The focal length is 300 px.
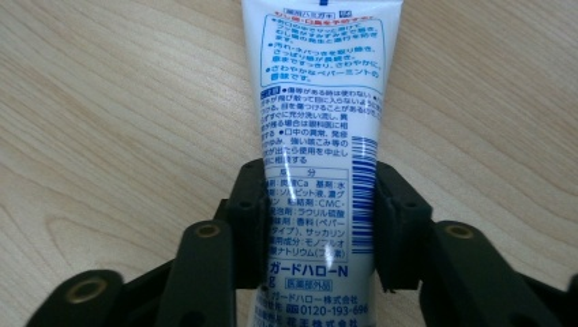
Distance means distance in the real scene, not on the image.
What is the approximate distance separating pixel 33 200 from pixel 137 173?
43mm

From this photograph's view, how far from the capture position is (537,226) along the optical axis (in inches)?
4.32

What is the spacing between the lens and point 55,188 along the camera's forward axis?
117mm

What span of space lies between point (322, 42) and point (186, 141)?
6.4 centimetres

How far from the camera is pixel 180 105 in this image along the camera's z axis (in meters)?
0.119

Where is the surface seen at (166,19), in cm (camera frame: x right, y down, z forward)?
(-5.1, -6.0, 12.4)

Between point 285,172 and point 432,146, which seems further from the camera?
point 432,146

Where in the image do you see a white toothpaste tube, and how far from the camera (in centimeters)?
(321,87), 8.4 centimeters

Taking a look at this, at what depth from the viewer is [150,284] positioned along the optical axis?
6.3 centimetres

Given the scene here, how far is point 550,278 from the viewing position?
0.352 ft

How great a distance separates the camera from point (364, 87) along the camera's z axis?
3.30 inches

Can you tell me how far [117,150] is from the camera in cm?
11.8

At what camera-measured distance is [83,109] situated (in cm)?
12.0

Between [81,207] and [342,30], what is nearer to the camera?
[342,30]

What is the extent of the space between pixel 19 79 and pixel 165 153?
2.78 inches

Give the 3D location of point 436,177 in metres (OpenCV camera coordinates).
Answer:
(0.057, 0.006, 0.113)

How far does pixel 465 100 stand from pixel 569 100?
4.0 centimetres

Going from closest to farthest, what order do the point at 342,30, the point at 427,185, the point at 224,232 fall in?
the point at 224,232 < the point at 342,30 < the point at 427,185
